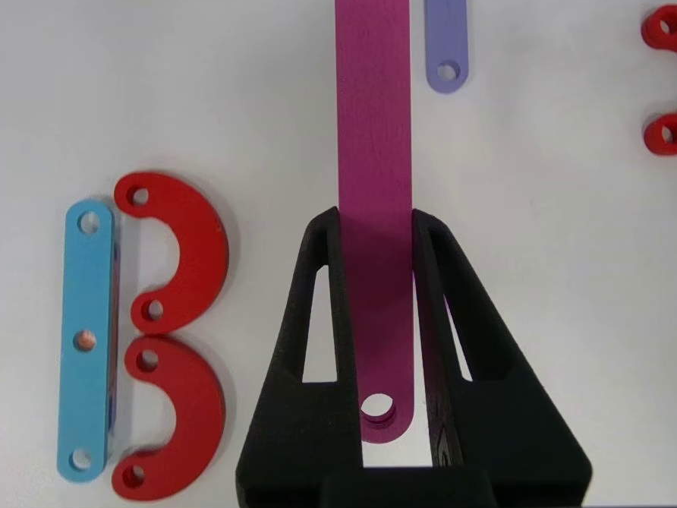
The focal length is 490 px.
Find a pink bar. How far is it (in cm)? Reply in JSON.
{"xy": [374, 143], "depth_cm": 12.0}
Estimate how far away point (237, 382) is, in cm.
22.2
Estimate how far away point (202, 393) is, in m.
0.215
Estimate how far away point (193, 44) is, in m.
0.227
